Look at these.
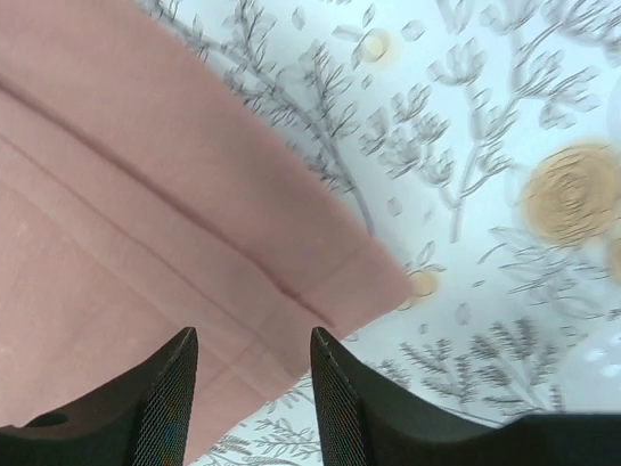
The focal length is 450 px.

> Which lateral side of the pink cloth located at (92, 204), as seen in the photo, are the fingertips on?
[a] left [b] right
[b]
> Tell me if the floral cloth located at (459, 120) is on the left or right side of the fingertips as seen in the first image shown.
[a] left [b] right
[b]
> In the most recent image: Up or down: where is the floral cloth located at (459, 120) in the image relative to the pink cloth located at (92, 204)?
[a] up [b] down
[a]
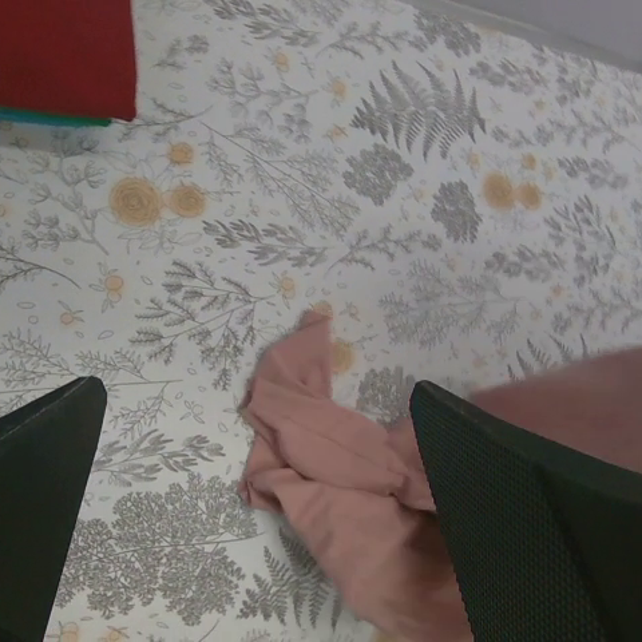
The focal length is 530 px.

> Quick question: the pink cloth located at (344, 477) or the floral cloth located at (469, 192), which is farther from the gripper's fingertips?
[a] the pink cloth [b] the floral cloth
[b]
